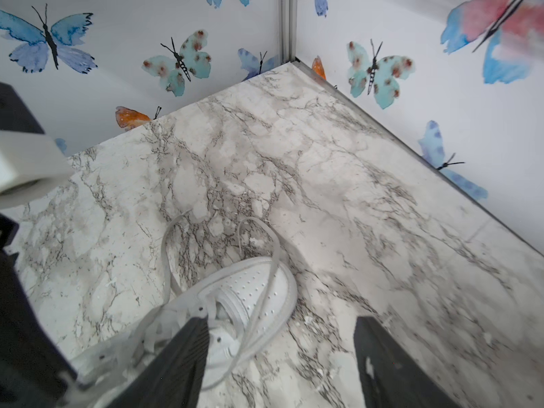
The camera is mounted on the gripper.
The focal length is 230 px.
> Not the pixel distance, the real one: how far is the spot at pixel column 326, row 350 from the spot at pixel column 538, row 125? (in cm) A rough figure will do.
They're about 36 centimetres apart.
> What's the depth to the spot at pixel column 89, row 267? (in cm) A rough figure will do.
It's about 32 centimetres away.
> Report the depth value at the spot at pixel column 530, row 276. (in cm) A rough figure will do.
It's roughly 29 centimetres from the lens.
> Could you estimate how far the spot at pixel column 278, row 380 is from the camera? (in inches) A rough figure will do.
10 inches.
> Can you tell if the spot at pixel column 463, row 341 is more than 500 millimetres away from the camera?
no
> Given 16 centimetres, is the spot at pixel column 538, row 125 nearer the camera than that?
no
